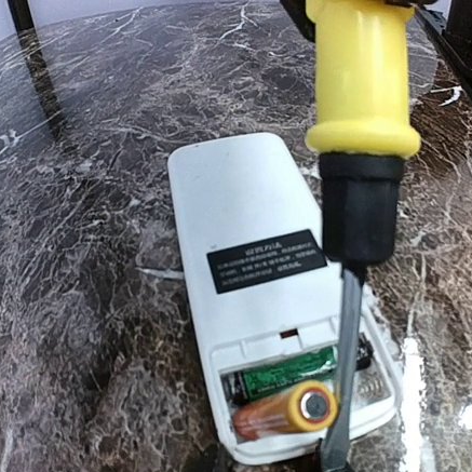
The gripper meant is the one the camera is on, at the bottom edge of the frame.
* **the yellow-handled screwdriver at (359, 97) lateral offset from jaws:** 12 mm to the right.
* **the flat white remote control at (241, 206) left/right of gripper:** Left.
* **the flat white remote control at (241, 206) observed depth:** 136 mm.
